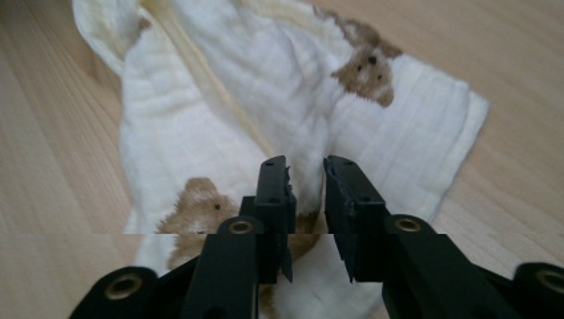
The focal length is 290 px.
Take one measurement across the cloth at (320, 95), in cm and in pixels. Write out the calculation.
Physical size ~ 17.0 cm
Endpoints: (120, 136), (441, 71)
Size in the image = sqrt((441 - 120)**2 + (136 - 71)**2) = 328 px
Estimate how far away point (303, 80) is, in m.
0.14
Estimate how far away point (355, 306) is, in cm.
11.3
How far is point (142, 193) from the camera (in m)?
0.11
